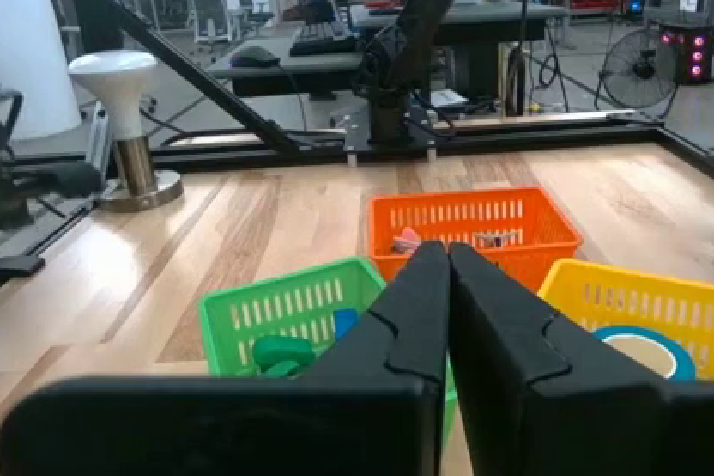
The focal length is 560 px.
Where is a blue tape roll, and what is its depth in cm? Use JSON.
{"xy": [642, 332], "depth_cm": 33.5}
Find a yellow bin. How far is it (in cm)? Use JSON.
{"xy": [704, 313], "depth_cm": 32.8}
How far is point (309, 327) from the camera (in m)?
0.377
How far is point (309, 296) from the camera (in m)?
0.376
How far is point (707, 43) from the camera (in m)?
3.541
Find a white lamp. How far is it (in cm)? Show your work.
Pixel: (112, 73)
Opposite edges: (109, 53), (142, 209)
Apparent span = sqrt((142 - 109)^2 + (209 - 53)^2) = 159 px
True span: about 18.0 cm
Depth = focal length * true span / apparent span = 560 * 18.0 / 159 = 63.4 cm
